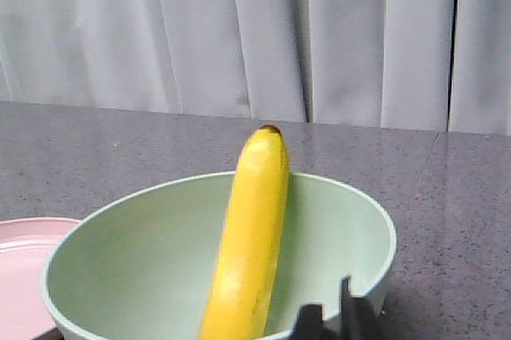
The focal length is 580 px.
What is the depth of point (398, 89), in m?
0.777
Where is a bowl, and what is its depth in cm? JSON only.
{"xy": [128, 259], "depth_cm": 39.6}
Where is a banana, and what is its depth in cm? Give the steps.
Location: (248, 249)
Endpoints: (222, 233), (281, 246)
Size in the image = sqrt((281 - 222)^2 + (246 - 233)^2) = 60 px
True size: about 4.0 cm
Depth = focal length * true size / size in the image = 580 * 4.0 / 60 = 38.7 cm
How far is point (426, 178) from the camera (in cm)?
64.5
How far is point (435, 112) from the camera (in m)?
0.774
